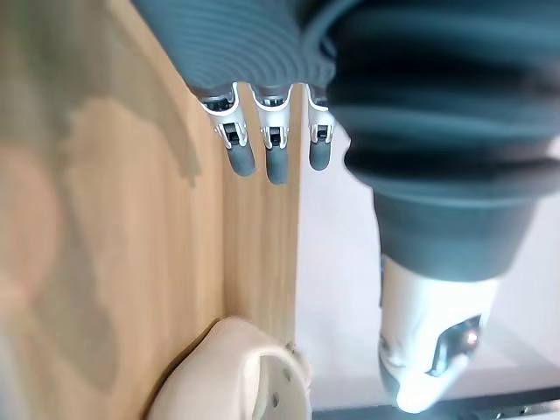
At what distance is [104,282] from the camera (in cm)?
8.0

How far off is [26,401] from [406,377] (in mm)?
115

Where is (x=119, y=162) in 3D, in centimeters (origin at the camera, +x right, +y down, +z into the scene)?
(-6.7, -2.2, 10.5)

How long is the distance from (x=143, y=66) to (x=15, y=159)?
6.3 cm

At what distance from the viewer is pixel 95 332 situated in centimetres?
8.0

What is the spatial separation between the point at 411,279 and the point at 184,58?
76mm

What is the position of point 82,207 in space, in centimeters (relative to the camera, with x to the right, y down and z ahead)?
(-6.3, -0.3, 8.1)

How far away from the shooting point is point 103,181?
0.099m

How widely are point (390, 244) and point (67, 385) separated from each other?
94mm

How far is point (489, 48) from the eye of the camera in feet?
0.134

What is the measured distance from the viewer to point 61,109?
3.18 inches

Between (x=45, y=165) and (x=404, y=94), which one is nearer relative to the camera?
(x=404, y=94)

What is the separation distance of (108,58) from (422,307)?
12.8cm

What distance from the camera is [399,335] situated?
0.069 metres

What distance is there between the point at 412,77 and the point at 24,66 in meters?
0.097

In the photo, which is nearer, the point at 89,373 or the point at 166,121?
the point at 89,373

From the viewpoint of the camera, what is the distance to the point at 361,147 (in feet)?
0.193

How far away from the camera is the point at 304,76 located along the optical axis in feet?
0.215

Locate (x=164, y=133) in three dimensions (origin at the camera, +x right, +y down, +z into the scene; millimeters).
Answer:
(-60, -41, 128)

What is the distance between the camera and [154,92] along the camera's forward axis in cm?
11.8

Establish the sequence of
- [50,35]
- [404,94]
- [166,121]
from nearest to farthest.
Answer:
1. [404,94]
2. [50,35]
3. [166,121]

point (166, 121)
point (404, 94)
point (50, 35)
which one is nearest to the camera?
point (404, 94)
